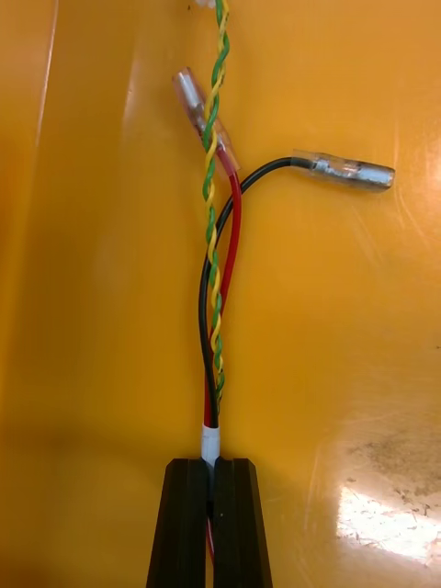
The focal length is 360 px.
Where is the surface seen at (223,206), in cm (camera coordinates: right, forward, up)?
(0.3, 8.4, 2.0)

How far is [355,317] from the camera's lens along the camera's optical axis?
0.088 meters

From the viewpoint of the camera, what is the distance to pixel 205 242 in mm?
86

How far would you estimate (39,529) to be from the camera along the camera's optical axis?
105mm

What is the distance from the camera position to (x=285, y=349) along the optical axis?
9.1 cm

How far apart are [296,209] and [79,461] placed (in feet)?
0.290

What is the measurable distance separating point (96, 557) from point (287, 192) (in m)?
0.116

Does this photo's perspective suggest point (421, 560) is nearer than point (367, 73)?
No

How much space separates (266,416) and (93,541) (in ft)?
0.212

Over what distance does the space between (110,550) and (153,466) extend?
32 mm

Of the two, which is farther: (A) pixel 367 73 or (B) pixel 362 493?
(B) pixel 362 493

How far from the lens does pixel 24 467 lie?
0.332 ft

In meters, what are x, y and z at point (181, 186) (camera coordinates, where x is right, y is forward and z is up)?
(-0.007, 0.084, 0.025)

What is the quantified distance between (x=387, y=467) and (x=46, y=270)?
0.103 m

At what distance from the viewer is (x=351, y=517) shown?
0.100 meters

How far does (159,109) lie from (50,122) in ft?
0.083

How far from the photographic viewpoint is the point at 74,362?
9.4 centimetres

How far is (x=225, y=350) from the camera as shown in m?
0.091

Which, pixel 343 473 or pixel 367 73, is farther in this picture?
pixel 343 473

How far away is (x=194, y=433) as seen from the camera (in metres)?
0.097

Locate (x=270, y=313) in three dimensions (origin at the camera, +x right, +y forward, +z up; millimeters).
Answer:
(14, 89, -5)
